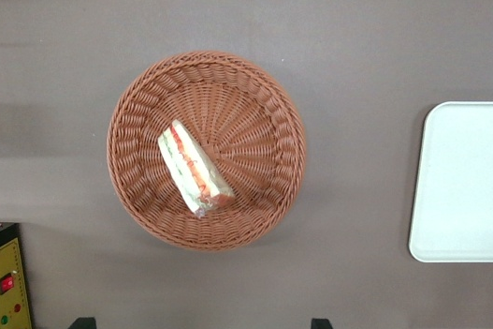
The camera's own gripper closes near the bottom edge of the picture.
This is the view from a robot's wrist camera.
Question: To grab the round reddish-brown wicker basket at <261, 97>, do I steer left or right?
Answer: Right.

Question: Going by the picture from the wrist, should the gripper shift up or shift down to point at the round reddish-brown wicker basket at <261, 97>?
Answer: Up.

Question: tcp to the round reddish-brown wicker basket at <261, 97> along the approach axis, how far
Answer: 15.9 inches.

